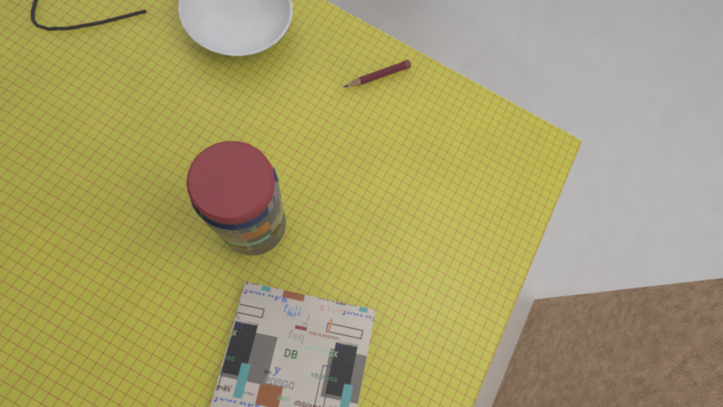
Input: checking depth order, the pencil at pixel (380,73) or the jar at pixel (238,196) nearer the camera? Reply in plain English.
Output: Going with the jar.
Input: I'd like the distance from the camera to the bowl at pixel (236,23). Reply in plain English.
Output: It's 52.2 centimetres away.
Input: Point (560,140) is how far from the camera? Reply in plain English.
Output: 53.8 centimetres.
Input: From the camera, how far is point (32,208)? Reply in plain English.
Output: Roughly 44.1 centimetres from the viewpoint.
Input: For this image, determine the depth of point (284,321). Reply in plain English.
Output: The depth is 43.1 centimetres.
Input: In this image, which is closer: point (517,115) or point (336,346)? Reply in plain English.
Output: Point (336,346), it seems.
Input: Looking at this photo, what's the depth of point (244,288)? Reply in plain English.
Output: It's 43.5 centimetres away.
